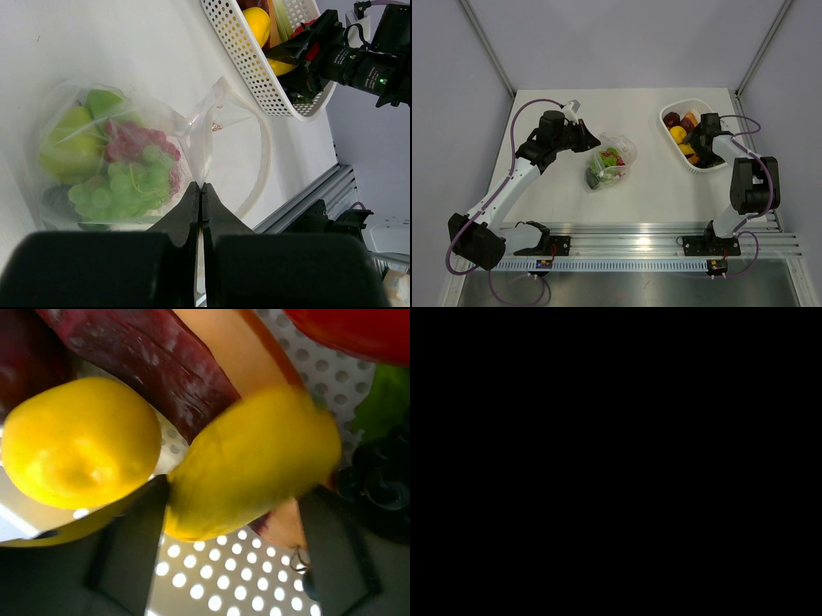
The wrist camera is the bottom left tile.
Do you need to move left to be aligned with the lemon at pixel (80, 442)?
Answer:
yep
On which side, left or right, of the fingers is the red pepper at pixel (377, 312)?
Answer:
My answer: right.
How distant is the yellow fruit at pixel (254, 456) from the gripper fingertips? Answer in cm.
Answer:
Looks like 4.1 cm.
